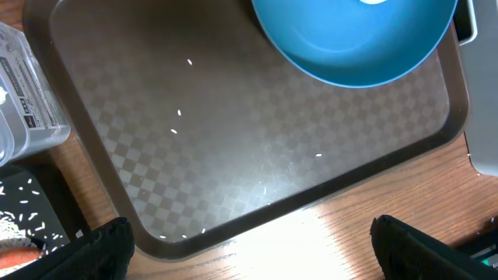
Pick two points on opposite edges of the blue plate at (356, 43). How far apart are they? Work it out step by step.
Real span ≈ 15.5 cm
Edges: (274, 43), (436, 43)
Apparent span = 436 - 274 = 162 px
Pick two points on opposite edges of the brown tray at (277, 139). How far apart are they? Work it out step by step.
Real span ≈ 42.2 cm
Edges: (75, 129), (461, 129)
Apparent span = 461 - 75 = 386 px
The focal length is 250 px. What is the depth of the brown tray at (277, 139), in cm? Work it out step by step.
Distance = focal length * real span / apparent span = 250 * 42.2 / 386 = 27.3 cm
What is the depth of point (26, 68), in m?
0.211
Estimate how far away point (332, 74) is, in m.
0.259
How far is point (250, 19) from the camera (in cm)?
26.1
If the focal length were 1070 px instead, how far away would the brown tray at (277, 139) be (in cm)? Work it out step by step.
Distance = focal length * real span / apparent span = 1070 * 42.2 / 386 = 117.0 cm
